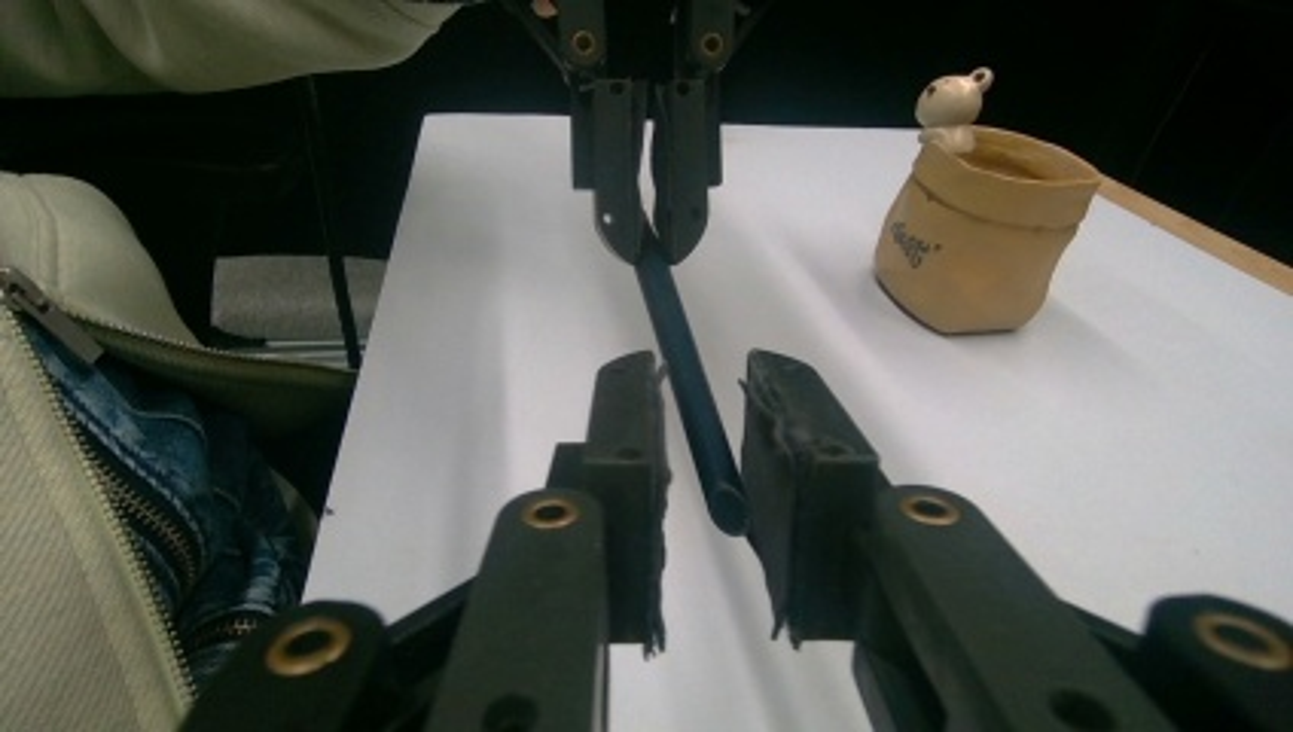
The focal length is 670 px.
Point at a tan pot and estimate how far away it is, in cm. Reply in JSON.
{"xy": [983, 230], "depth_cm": 28.2}
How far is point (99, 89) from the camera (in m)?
0.335
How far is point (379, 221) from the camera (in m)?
1.246
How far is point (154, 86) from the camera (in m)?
0.333
